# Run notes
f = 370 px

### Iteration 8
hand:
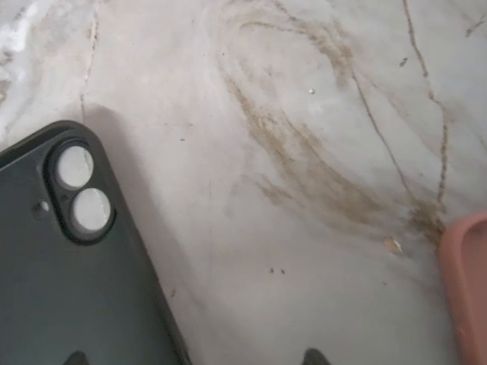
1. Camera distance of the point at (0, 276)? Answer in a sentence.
The depth of the point at (0, 276) is 5.0 inches.

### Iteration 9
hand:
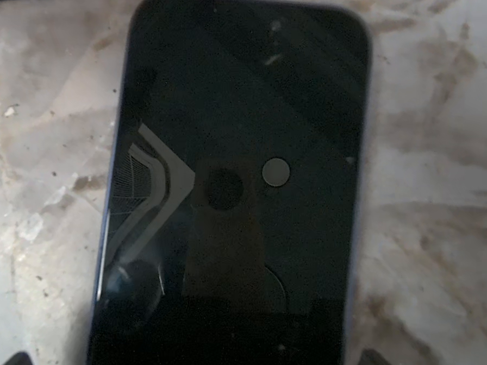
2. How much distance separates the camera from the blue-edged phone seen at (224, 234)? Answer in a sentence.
Relative to the camera, the blue-edged phone seen at (224, 234) sits at a depth of 4.1 inches.
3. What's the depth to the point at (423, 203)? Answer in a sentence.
Measured from the camera, the point at (423, 203) is 4.6 inches away.
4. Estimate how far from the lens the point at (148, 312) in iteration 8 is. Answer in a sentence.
The range from the camera to the point at (148, 312) in iteration 8 is 4.9 inches.

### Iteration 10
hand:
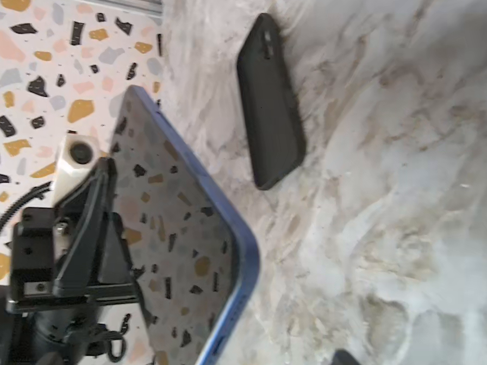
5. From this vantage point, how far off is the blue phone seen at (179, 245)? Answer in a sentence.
From the lens, the blue phone seen at (179, 245) is about 5.6 inches away.
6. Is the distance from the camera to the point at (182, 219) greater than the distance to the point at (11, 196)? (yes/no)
no
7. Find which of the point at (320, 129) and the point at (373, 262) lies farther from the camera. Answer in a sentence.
Of the point at (320, 129) and the point at (373, 262), the more remote from the camera is the point at (320, 129).

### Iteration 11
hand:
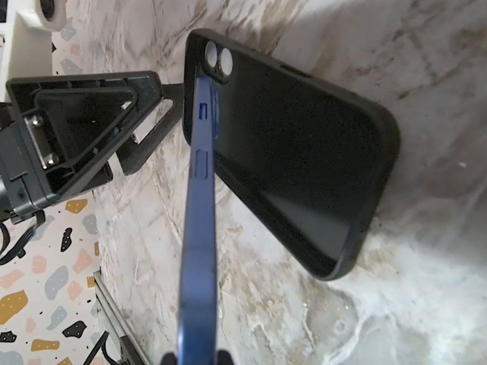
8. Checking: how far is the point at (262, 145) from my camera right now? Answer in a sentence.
Along the camera's viewing axis, the point at (262, 145) is 7.3 inches out.

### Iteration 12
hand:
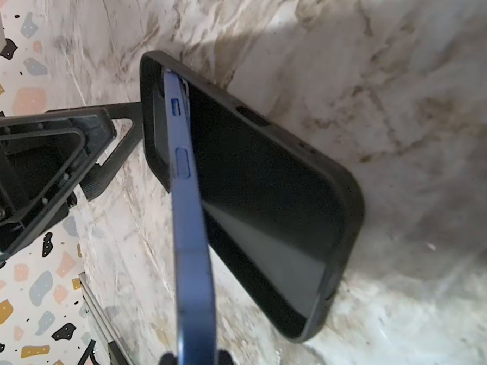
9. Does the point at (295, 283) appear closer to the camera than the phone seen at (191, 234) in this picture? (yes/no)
no
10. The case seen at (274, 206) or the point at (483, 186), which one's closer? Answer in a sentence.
Checking the point at (483, 186) against the case seen at (274, 206), the one with less depth is the point at (483, 186).
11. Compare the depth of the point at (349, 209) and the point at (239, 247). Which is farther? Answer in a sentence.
From the camera's viewpoint, the farther of the point at (349, 209) and the point at (239, 247) is the point at (239, 247).
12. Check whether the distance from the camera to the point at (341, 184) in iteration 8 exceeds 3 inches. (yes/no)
yes

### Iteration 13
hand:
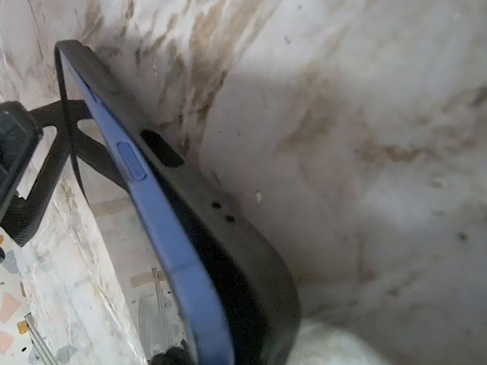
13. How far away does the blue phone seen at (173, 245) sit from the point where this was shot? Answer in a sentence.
From the viewpoint of this photo, the blue phone seen at (173, 245) is 3.1 inches away.
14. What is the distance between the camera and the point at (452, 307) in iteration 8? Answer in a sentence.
The image puts the point at (452, 307) in iteration 8 at a depth of 5.0 inches.
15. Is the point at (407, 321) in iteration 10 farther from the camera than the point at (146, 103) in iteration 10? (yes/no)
yes
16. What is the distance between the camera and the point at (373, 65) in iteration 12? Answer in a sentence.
Measured from the camera, the point at (373, 65) in iteration 12 is 4.2 inches away.
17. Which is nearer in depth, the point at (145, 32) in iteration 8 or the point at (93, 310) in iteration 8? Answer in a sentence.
The nearer to the camera, of the point at (145, 32) in iteration 8 and the point at (93, 310) in iteration 8, is the point at (93, 310) in iteration 8.
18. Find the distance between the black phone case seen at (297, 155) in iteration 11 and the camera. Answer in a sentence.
The black phone case seen at (297, 155) in iteration 11 lies at roughly 6.5 inches from the camera.
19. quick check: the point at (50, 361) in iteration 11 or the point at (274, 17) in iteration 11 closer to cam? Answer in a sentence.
Between the point at (50, 361) in iteration 11 and the point at (274, 17) in iteration 11, the one closer to the camera is the point at (274, 17) in iteration 11.
